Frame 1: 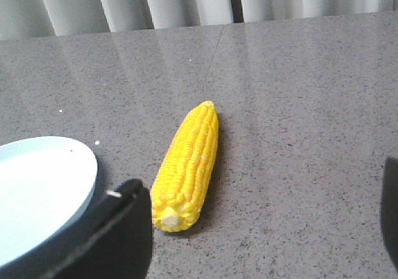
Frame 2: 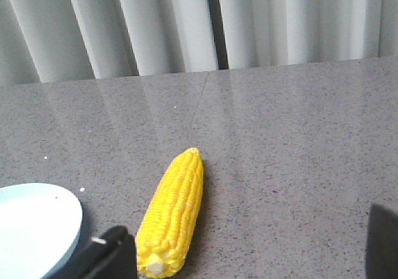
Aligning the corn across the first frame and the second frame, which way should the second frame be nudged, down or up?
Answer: Up
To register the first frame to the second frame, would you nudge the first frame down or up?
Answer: Down
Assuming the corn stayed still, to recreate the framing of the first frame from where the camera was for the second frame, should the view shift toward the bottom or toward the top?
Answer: Toward the bottom
